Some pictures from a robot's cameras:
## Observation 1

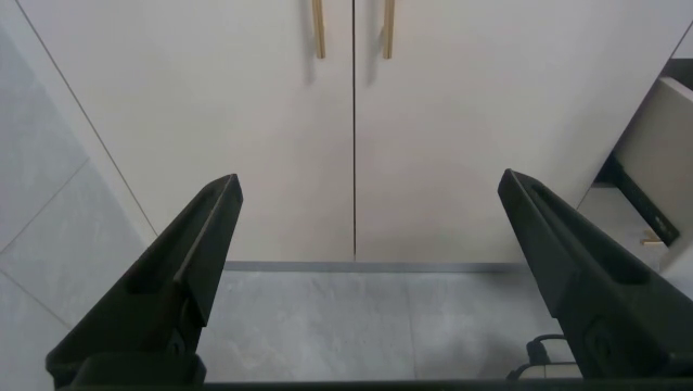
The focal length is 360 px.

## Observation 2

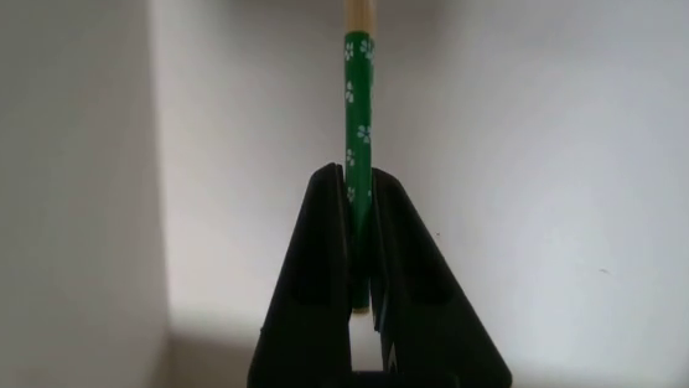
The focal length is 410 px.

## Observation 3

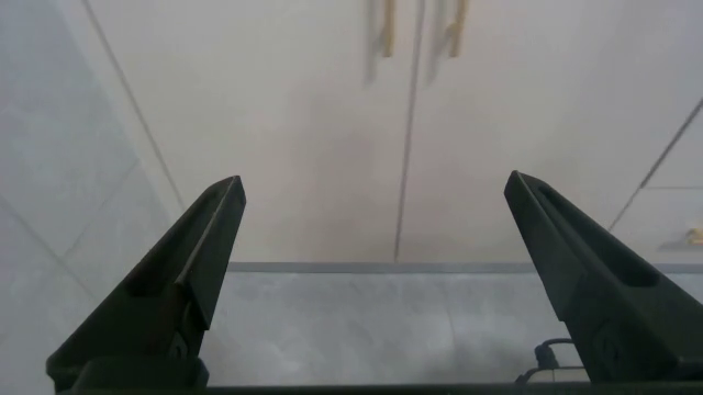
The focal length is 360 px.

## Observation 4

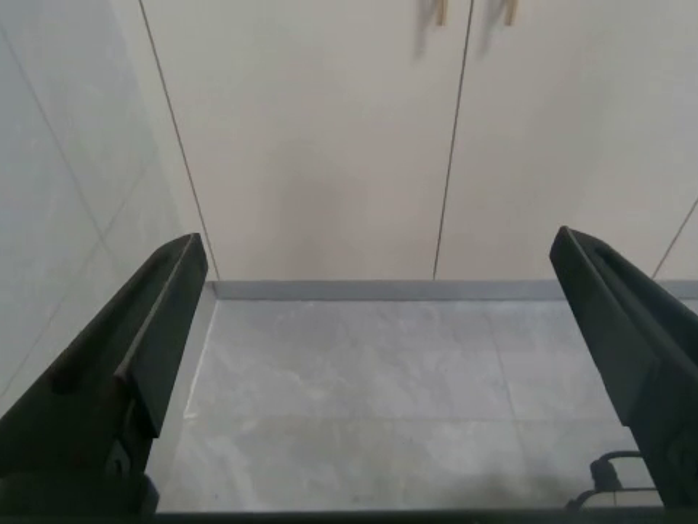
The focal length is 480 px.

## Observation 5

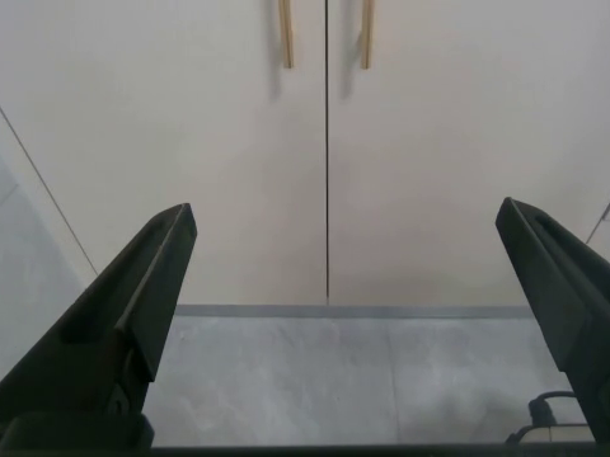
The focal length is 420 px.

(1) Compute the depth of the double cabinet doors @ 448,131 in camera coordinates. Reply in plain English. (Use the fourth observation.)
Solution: Around 62.9cm.
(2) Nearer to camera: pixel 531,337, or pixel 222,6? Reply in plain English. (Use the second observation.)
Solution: Pixel 222,6 is closer.
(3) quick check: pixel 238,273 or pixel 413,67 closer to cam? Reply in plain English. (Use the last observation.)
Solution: Pixel 413,67, it seems.
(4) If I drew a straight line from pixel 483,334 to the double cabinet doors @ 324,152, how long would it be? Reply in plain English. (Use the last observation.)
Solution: ~49.6cm
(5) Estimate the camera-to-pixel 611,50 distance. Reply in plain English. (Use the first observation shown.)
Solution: Its depth is about 40.6cm.
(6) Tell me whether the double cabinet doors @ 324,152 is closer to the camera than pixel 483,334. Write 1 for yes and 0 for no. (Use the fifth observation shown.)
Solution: 1
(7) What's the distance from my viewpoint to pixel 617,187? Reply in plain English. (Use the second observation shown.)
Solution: That's 19.4cm.
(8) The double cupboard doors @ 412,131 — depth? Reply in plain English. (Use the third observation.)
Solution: It's roughly 48.4cm from the lens.
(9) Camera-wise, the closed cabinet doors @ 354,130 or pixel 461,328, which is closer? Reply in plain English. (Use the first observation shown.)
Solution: The closed cabinet doors @ 354,130.
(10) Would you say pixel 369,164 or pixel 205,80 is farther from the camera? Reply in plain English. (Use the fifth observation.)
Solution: Pixel 369,164, I'd say.
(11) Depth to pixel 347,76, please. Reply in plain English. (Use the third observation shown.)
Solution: Depth: 43.0cm.
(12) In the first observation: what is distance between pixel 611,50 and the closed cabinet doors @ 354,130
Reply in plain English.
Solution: About 31.5cm, straight-line.
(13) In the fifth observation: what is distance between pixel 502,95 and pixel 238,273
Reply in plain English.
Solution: Best guess: 42.2cm.
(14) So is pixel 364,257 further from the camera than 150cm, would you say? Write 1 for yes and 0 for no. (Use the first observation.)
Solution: 0
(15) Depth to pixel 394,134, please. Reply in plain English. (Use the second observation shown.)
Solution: 18.9cm, roughly.
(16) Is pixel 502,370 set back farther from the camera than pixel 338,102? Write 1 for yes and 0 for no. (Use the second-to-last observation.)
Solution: 1
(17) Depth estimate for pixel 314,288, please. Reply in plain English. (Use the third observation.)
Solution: 76.1cm from the camera.
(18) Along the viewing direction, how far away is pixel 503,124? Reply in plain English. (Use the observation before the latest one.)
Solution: It's 62.4cm away.
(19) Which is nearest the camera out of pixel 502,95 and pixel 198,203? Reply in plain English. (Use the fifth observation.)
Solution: I'd say pixel 502,95.
